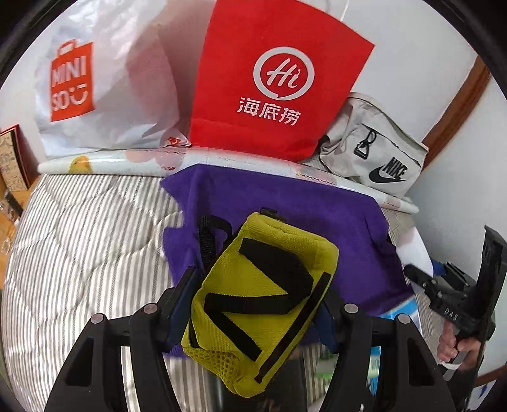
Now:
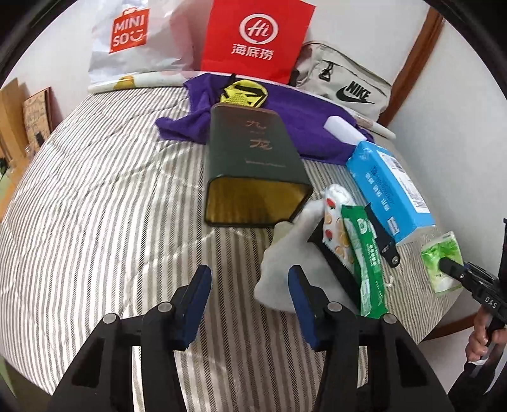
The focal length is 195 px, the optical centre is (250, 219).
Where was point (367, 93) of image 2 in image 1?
[404, 169]
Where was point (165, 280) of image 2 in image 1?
out of view
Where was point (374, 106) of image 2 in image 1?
[406, 183]
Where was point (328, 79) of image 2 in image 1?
[365, 156]
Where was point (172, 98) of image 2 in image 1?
[145, 216]
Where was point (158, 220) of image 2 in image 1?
out of view
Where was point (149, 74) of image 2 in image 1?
[109, 159]
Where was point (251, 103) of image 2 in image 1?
hidden
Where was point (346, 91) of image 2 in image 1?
[382, 171]
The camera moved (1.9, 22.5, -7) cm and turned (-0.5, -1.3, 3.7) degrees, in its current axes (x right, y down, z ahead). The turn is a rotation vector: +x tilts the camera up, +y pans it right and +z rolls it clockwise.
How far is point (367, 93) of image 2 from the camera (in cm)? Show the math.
Match in image 1: (404, 169)
Lens distortion: too large to triangulate
Depth ≈ 40.0 cm
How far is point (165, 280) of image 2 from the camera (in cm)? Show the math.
Match in image 1: out of view, so can't triangulate
Depth ≈ 13.4 cm
